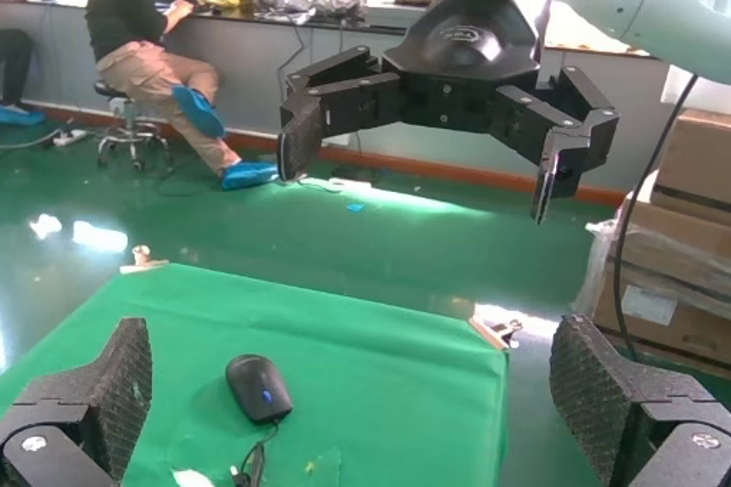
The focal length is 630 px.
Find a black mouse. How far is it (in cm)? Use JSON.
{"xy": [257, 384], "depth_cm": 69.2}
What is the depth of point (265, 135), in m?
2.991
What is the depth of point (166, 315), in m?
0.849
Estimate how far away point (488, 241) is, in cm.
241.6
